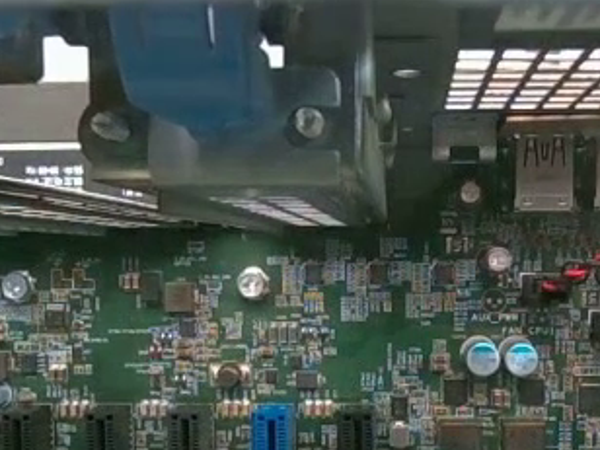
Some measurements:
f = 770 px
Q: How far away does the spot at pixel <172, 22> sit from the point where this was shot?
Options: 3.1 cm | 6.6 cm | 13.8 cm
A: 6.6 cm
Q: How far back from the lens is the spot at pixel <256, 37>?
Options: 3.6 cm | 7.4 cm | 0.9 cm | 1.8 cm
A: 7.4 cm
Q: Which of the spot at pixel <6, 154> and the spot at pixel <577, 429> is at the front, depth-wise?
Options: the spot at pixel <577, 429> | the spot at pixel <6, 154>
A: the spot at pixel <6, 154>
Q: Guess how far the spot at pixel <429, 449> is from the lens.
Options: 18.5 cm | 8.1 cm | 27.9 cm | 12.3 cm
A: 18.5 cm
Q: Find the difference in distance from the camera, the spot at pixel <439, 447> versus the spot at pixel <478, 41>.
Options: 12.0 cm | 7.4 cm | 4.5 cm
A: 12.0 cm
